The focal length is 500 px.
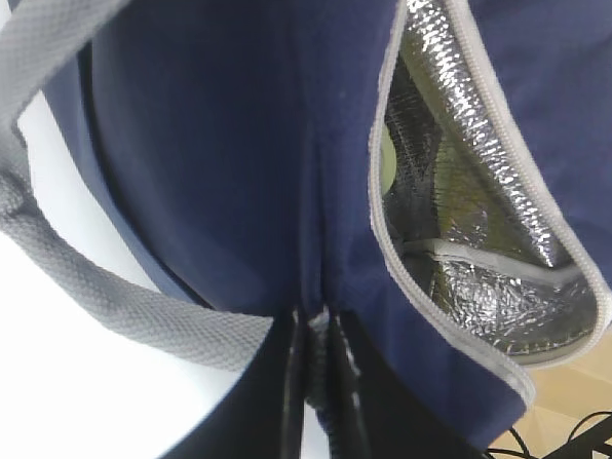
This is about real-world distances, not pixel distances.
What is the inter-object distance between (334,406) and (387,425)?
2.4cm

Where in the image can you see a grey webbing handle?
(91, 295)

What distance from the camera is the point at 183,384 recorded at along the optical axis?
305 millimetres

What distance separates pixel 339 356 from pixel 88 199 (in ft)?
0.736

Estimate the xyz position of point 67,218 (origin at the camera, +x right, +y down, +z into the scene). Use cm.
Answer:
(-12.9, -0.6, 27.4)

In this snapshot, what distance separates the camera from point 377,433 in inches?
2.81

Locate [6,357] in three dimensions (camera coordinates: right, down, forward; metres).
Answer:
(-0.155, 0.066, 0.266)

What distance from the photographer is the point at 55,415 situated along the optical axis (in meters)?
0.277

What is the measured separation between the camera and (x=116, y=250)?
0.935ft

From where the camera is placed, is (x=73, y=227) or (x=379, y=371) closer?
(x=379, y=371)

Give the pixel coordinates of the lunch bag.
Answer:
[244, 171]

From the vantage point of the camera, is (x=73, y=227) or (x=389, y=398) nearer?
(x=389, y=398)

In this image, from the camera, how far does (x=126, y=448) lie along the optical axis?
29.3cm

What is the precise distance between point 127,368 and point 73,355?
0.030 m

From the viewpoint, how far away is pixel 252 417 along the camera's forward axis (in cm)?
7.5

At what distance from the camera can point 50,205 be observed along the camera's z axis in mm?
271

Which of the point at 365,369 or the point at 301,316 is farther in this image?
the point at 301,316

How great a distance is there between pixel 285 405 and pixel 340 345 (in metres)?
0.022

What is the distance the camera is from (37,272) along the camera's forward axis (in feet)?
0.886
